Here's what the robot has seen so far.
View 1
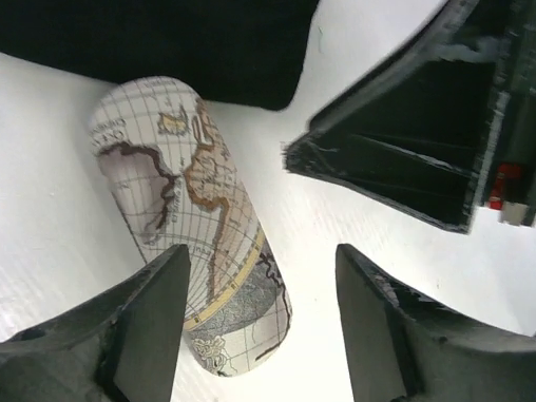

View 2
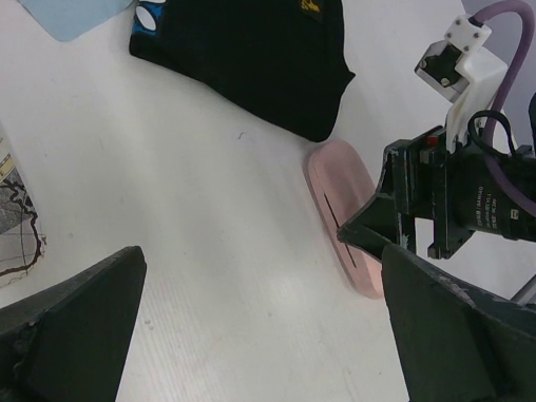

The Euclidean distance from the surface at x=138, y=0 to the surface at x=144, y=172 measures 15 cm.
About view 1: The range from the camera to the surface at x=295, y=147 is 17 cm.
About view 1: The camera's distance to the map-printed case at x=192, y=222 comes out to 19 cm.
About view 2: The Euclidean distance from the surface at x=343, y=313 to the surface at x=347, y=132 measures 19 cm.
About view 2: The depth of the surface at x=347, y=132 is 45 cm.
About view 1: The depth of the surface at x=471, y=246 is 33 cm.
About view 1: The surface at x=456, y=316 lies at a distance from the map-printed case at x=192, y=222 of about 13 cm.
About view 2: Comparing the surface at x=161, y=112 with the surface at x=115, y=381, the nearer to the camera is the surface at x=115, y=381.
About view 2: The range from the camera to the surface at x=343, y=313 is 39 cm.
